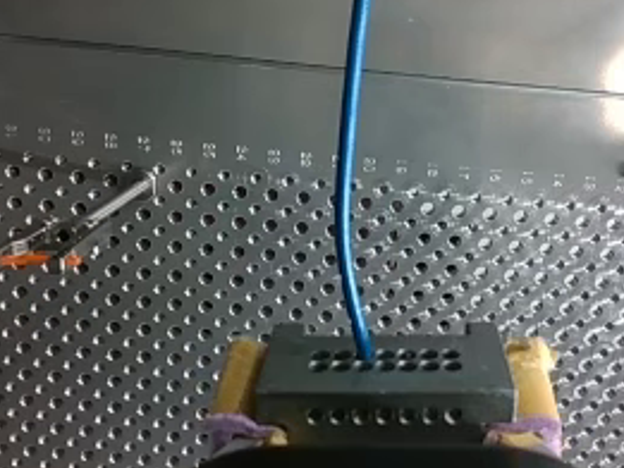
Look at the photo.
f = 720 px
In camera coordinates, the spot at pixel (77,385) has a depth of 50.6 centimeters.
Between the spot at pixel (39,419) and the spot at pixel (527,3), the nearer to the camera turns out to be the spot at pixel (527,3).
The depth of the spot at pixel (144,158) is 46.0 centimeters.
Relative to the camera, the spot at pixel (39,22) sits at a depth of 44.2 centimeters.
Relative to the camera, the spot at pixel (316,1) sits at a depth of 42.6 centimeters.
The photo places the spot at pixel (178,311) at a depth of 48.6 centimeters.
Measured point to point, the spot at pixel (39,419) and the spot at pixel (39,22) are 26.4 centimeters apart.
